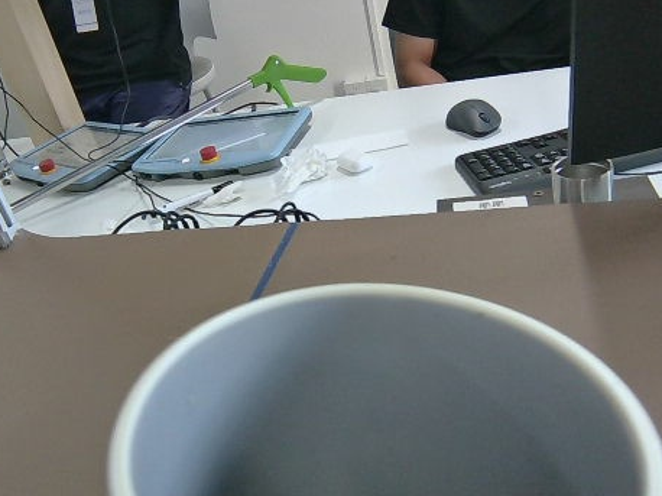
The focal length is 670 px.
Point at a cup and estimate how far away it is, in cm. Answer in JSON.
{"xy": [337, 435], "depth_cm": 16.2}
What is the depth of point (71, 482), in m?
0.48
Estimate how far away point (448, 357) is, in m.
0.15
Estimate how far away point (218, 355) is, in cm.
14.2
